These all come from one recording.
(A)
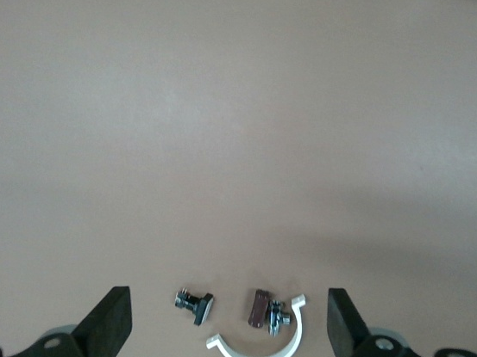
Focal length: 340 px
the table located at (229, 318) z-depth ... 24.3 inches
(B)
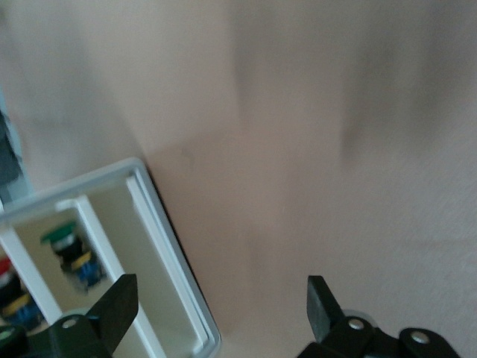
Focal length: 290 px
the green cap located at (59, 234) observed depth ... 12.3 inches
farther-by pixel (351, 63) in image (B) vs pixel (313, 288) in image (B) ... 2.3 inches
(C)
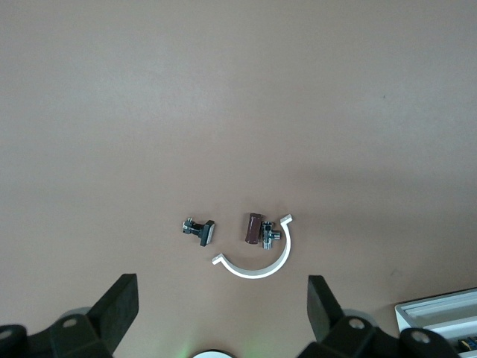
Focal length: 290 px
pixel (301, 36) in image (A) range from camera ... 22.3 inches
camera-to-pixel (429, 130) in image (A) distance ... 22.0 inches
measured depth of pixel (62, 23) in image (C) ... 22.4 inches
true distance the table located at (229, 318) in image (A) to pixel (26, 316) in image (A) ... 15.5 inches
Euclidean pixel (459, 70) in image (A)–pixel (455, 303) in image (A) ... 16.1 inches
